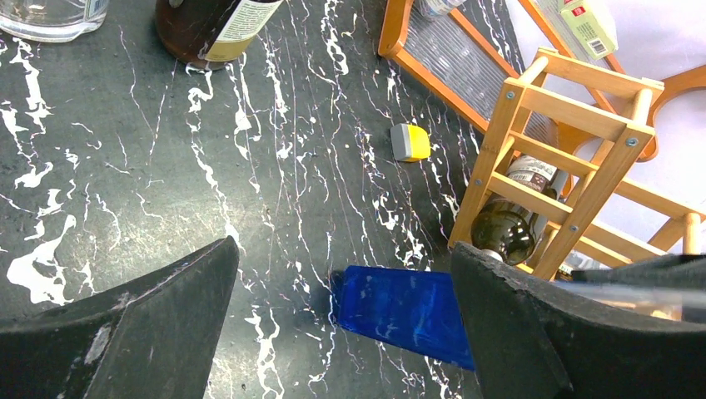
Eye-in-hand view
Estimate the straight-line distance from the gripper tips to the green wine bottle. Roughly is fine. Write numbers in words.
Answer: Thirty-one centimetres.
